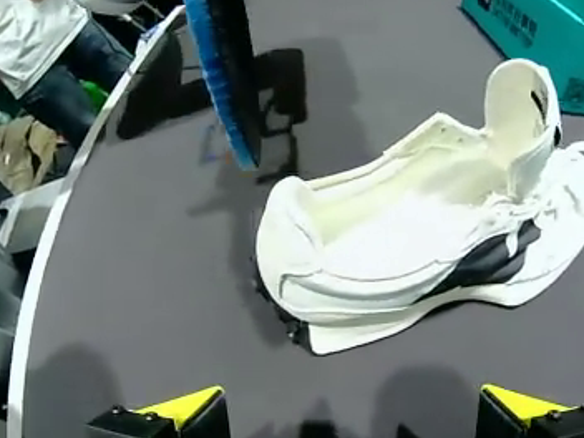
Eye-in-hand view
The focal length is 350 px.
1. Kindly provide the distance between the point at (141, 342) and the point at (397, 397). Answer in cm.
Looks like 20.8cm.
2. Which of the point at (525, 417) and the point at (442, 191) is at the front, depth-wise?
The point at (525, 417) is the nearer one.
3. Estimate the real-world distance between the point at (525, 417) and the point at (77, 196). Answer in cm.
Somewhere around 48.3cm.
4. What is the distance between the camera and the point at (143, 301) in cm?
Estimated at 28.7cm.
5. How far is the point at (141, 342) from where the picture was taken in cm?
Estimated at 26.5cm.
